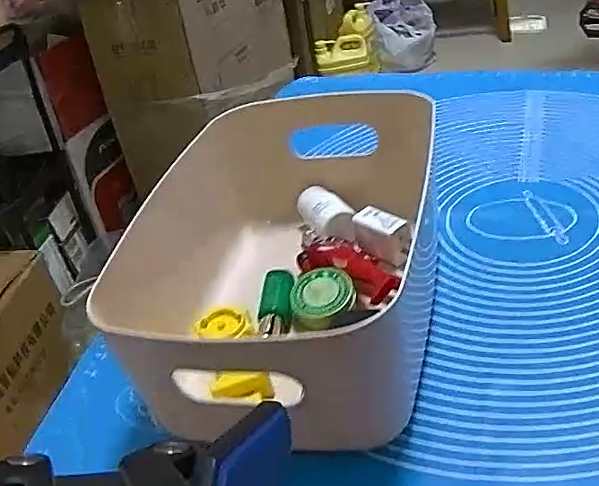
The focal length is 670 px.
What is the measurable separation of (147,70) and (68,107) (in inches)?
7.46

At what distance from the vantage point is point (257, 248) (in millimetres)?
616

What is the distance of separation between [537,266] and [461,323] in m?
0.088

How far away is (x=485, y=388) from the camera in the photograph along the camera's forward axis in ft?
1.404

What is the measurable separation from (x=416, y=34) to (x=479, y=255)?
1.601 meters

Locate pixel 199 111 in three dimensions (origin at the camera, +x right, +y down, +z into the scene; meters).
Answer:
(-0.195, -0.246, 1.249)

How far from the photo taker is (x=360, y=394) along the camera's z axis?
0.367 meters

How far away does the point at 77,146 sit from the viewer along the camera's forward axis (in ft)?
4.321

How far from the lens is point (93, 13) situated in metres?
1.188

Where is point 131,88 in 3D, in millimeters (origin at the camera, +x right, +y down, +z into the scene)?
(-338, -298, 1266)

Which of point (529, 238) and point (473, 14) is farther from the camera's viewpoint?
point (473, 14)

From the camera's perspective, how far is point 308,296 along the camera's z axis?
0.505 m

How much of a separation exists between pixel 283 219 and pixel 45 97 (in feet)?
2.645

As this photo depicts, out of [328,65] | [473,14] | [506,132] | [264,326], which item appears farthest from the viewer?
[473,14]

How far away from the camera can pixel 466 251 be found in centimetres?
55.3

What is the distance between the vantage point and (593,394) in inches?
15.69

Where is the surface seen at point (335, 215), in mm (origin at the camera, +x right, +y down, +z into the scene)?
(30, -23, 563)

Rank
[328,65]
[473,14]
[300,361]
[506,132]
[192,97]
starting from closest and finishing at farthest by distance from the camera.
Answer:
[300,361] < [506,132] < [192,97] < [328,65] < [473,14]

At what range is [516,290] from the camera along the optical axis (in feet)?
1.634

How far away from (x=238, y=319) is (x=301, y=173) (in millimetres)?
171

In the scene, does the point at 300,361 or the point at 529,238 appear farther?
the point at 529,238

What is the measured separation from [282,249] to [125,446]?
0.231 m

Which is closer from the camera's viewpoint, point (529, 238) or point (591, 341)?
point (591, 341)
